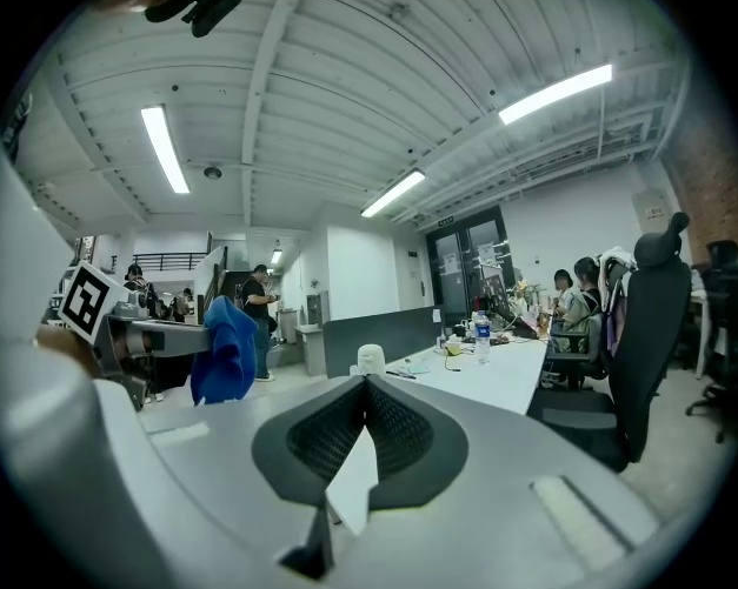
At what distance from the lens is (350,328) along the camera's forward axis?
2.349ft

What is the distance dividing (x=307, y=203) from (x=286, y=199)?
38.5cm

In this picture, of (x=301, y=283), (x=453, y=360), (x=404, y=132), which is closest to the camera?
(x=453, y=360)

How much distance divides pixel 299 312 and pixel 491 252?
4427 mm

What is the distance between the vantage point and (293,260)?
4.613 m

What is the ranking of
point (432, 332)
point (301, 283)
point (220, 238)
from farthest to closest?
1. point (220, 238)
2. point (301, 283)
3. point (432, 332)

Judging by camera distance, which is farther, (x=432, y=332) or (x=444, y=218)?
(x=444, y=218)

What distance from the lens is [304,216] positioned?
10.722 ft

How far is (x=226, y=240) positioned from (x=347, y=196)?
25.765 feet

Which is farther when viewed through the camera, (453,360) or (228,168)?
(228,168)

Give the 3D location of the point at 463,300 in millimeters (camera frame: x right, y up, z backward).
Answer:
(2072, -138, -3657)

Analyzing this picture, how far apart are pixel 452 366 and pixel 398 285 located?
2.913 meters

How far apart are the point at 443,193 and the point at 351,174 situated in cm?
151.5

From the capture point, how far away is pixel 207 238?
617.6 centimetres

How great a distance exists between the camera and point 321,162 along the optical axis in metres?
1.949

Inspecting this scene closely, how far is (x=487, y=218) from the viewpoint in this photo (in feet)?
10.002

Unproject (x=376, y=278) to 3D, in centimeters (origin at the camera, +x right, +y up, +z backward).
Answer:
(13.0, 30.3, -323.9)

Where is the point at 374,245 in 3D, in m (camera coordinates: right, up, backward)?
(0.113, 0.947, -3.322)

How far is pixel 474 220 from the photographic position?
129.69 inches

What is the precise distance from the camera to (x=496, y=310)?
1.182m

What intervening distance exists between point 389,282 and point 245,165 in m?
2.892

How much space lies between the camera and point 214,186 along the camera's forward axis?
184.9 cm
